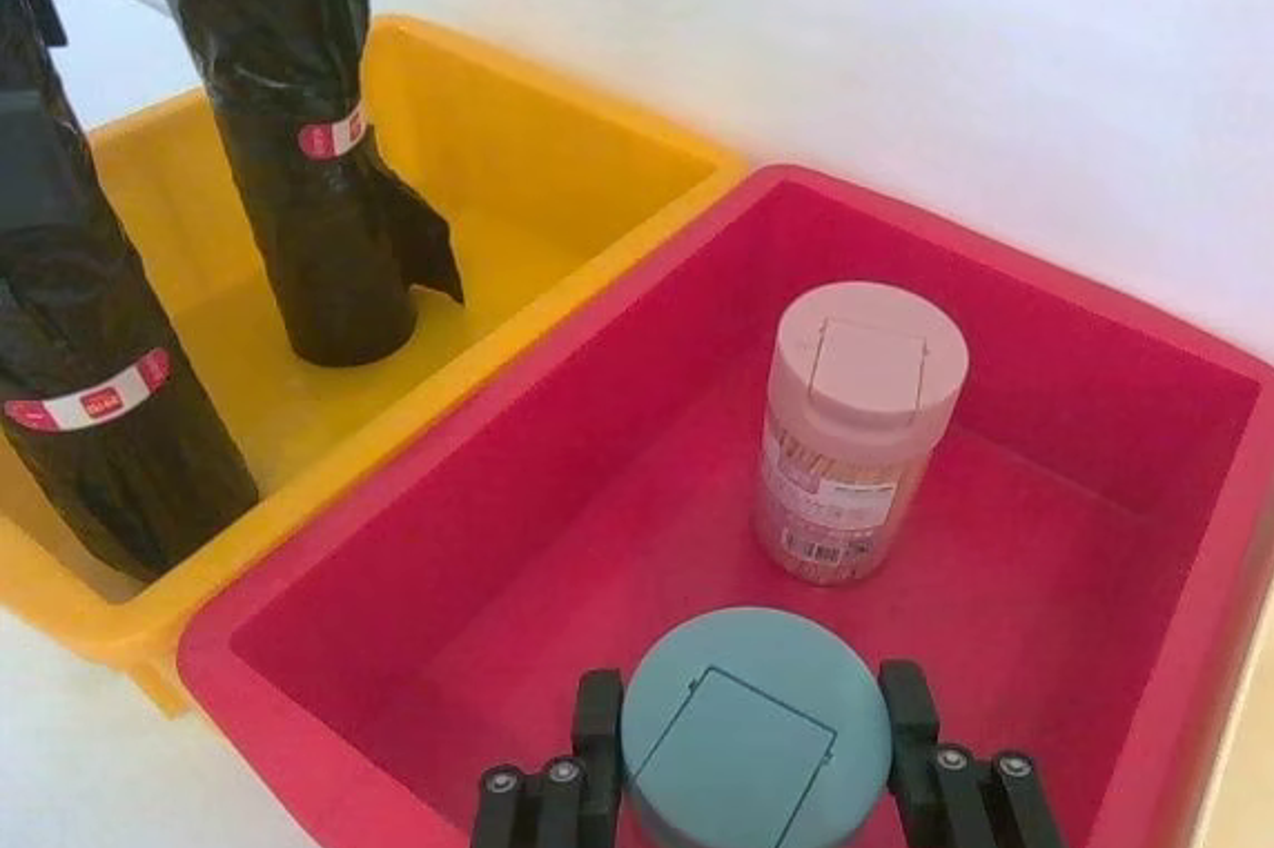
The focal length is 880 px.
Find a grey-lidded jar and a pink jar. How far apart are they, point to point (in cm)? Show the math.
Grey-lidded jar: at (736, 742), depth ≈ 15.3 cm
Pink jar: at (858, 441), depth ≈ 21.8 cm
Gap in the image plane ≈ 6.6 cm
Depth gap = 21.8 − 15.3 = 6.5 cm
Distance = √(gap in the image plane² + depth gap²) = √(6.6² + 6.5²) = 9.3 cm
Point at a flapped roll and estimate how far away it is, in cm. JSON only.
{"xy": [312, 196], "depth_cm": 26.5}
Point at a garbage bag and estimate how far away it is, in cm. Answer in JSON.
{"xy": [92, 399], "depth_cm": 20.3}
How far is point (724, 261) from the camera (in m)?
0.285
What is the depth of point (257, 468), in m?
0.288
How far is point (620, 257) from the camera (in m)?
0.262
